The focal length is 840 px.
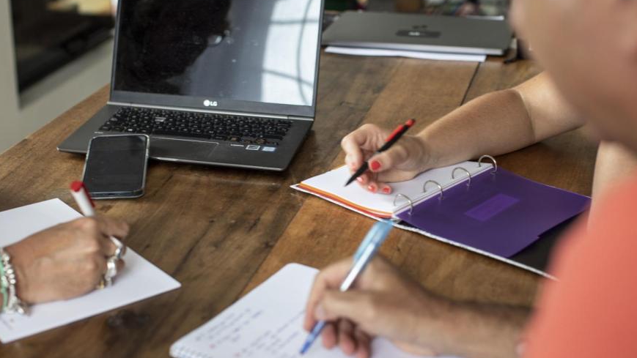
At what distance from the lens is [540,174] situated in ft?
4.50

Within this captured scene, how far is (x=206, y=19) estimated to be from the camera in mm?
1546

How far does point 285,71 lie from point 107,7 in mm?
2777

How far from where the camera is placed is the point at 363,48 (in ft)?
6.55

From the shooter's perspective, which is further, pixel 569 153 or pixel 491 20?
pixel 491 20

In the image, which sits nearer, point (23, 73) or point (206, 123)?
point (206, 123)

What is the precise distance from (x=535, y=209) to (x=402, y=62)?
784 mm

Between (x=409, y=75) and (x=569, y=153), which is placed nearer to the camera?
(x=569, y=153)

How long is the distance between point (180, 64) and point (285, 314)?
2.38 feet

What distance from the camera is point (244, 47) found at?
153 cm

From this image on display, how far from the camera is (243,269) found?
1072mm

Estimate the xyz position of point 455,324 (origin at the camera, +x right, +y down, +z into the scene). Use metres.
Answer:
(0.14, 0.15, 0.87)

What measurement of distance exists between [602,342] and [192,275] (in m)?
0.61

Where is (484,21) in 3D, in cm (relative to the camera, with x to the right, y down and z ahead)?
(43, -40, 214)

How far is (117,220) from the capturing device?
1.06 m

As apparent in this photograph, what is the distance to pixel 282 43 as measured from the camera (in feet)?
5.01

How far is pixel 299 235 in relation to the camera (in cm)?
116

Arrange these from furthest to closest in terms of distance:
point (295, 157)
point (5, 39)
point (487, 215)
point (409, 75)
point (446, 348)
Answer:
point (5, 39), point (409, 75), point (295, 157), point (487, 215), point (446, 348)

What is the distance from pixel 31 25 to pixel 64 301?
2.62 metres

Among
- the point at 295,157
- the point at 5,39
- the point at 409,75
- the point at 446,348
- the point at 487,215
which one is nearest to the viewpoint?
the point at 446,348

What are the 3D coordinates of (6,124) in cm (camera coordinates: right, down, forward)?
(-112, -20, 305)

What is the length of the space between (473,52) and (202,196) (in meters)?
0.93

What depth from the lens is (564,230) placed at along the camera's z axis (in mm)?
1169
